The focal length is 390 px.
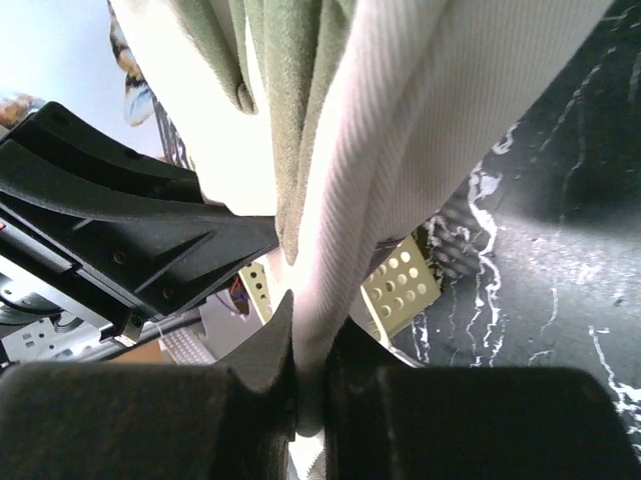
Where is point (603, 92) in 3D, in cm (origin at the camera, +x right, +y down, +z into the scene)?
(15.2, -8.2, 20.9)

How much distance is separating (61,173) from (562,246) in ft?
0.918

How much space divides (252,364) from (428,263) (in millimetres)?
291

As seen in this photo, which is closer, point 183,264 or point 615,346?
point 183,264

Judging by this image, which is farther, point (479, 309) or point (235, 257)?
point (479, 309)

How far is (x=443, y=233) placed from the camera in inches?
12.72

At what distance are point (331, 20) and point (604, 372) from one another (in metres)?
0.294

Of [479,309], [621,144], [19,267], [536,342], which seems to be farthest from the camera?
[479,309]

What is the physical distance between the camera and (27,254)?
16.4 centimetres

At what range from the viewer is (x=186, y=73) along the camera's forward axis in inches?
4.92

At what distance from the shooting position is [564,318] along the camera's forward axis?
266mm

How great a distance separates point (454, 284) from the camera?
33.2 cm

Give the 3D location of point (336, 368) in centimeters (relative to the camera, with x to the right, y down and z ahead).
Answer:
(0.3, 2.3, 7.3)

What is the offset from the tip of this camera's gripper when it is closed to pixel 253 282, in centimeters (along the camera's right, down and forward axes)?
(-7.8, 2.6, 32.4)

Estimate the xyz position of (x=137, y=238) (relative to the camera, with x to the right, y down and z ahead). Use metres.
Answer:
(-0.083, -0.003, 0.177)

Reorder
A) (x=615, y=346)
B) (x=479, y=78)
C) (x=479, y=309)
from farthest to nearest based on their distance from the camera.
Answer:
(x=479, y=309)
(x=615, y=346)
(x=479, y=78)

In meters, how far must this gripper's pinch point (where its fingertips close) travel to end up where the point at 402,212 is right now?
0.066

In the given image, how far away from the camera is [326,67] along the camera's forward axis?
0.066 metres

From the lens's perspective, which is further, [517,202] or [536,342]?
[536,342]

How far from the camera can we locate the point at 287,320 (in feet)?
0.345

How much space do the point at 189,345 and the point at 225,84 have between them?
963mm

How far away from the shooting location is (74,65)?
71.8 cm

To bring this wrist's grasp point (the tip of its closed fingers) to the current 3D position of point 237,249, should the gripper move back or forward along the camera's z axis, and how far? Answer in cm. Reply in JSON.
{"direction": "forward", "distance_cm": 3.6}

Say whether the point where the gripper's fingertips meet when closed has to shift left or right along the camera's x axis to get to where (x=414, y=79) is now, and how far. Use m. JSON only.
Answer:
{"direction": "right", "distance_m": 0.018}

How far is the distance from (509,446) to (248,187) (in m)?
0.139

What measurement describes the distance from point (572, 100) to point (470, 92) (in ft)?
0.633

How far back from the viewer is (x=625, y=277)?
0.229 m
